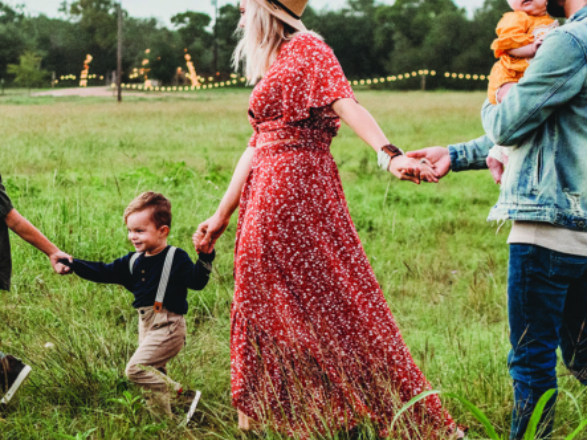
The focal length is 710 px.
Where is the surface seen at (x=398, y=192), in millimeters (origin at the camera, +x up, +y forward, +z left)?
(395, 10381, -1389)

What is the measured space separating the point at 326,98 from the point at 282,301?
89 cm

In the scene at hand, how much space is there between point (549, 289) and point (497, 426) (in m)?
0.94

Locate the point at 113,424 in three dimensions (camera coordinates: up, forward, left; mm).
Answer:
(-839, 2855, 737)

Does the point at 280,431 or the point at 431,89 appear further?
the point at 431,89

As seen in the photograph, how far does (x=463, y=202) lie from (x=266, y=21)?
7254 millimetres

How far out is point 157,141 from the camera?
1632 cm

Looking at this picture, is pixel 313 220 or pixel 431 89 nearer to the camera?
pixel 313 220

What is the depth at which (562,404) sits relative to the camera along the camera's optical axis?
3783 mm

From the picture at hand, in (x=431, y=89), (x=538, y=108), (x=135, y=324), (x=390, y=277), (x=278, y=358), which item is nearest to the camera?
(x=538, y=108)

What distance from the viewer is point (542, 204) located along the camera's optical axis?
276cm

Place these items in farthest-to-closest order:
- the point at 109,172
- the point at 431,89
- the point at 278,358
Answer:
the point at 431,89
the point at 109,172
the point at 278,358

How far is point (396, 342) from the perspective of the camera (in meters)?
3.21

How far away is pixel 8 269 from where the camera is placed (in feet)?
10.4

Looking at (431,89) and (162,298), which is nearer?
(162,298)

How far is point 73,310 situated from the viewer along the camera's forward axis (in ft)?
14.1

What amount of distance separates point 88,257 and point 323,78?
3.11m

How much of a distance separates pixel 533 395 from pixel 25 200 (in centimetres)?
575

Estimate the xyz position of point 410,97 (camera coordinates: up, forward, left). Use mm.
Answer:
(7037, 42226, -6367)

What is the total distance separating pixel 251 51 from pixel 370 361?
56.7 inches

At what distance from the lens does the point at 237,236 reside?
320 cm

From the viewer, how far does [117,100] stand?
38983 mm

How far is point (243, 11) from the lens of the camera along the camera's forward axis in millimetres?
3169
